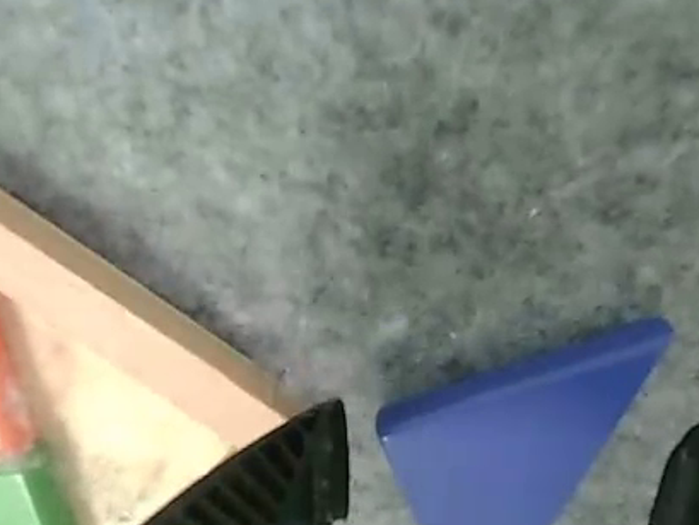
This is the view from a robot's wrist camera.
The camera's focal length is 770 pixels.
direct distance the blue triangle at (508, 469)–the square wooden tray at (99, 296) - 7.0 cm
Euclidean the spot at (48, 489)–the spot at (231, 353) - 4.2 cm
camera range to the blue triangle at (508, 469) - 12.5 cm
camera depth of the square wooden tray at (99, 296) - 11.8 cm
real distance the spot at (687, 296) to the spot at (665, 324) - 0.6 cm
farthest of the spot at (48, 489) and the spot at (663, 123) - the spot at (48, 489)
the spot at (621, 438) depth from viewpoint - 12.7 cm
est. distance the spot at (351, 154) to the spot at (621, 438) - 6.5 cm
